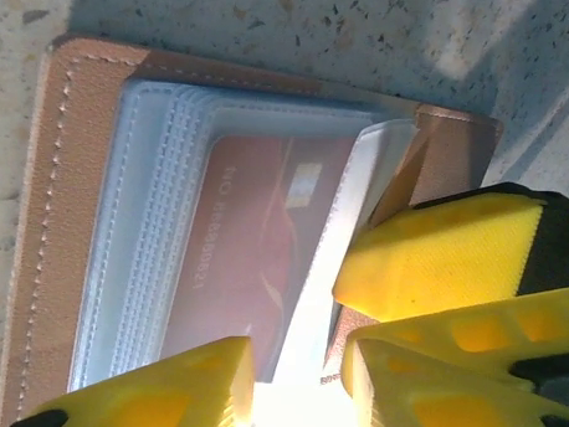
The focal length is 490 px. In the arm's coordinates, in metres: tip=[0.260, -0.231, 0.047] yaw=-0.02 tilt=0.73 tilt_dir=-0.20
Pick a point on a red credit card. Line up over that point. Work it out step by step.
Red credit card: pixel (252, 248)
Spot straight below the gripper: (224, 285)
Gap right in the picture ≈ 0.009 m
Gap up in the picture ≈ 0.006 m
Picture right, in the arm's axes = (cos(yaw), sin(yaw)) = (cos(-0.02), sin(-0.02)) = (1.000, -0.020)
Picture up, in the arm's axes = (-sin(yaw), cos(yaw)) = (0.020, 1.000)
Move = gap right × picture right + gap up × picture up = 0.009 × (1.000, -0.020) + 0.006 × (0.020, 1.000) = (0.009, 0.006) m
Goal = tip + move = (0.260, -0.231) + (0.009, 0.006) = (0.269, -0.225) m
Distance to move = √(0.009² + 0.006²) = 0.011 m
Lined up before moving (within 0.02 m)? 0.011 < 0.02, so yes
